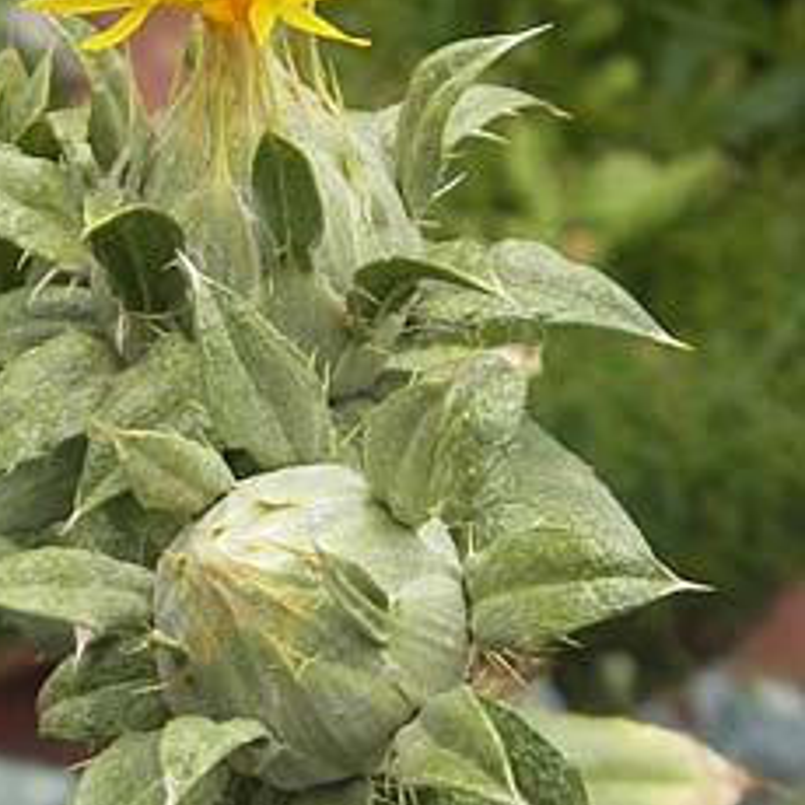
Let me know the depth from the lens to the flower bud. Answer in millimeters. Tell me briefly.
It's about 303 millimeters away.
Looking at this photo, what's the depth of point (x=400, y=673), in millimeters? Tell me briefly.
309 millimeters.
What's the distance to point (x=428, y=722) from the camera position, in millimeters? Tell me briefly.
309 millimeters, roughly.
